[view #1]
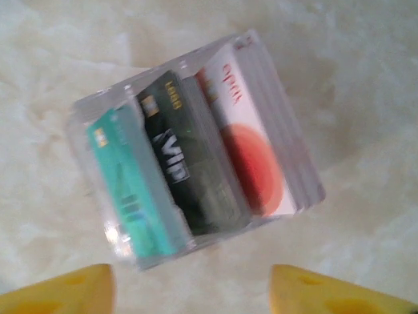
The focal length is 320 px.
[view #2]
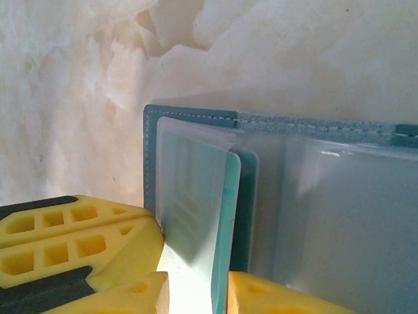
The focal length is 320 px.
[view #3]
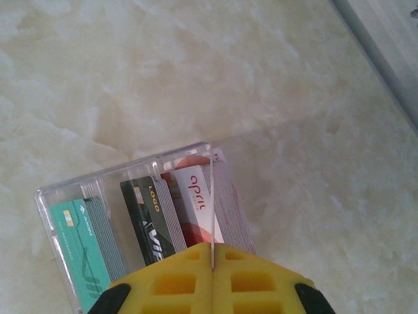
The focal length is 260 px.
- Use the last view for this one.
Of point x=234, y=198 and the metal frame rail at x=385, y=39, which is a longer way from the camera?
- The metal frame rail at x=385, y=39.
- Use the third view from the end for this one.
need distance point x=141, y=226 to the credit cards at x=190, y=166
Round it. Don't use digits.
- Five centimetres.
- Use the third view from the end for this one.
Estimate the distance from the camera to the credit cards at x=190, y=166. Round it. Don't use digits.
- Eighteen centimetres.
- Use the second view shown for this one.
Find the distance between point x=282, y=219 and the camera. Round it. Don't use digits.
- Ten centimetres.
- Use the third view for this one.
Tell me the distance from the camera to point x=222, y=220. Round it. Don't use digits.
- Fourteen centimetres.
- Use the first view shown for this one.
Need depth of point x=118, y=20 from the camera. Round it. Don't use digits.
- Twenty-three centimetres.
